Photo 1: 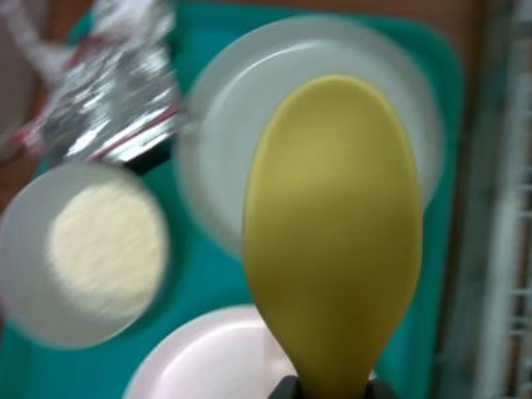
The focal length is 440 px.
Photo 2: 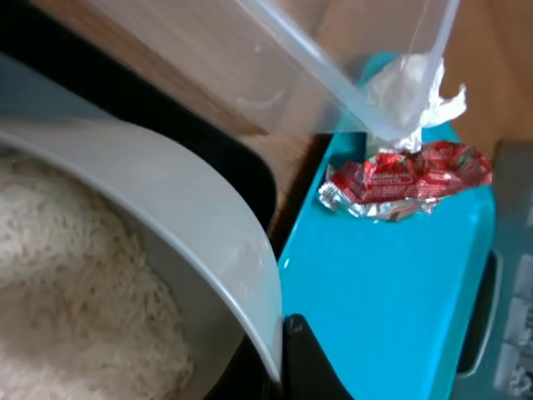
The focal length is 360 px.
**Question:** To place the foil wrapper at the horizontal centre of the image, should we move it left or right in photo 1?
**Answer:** right

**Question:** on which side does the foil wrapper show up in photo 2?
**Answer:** right

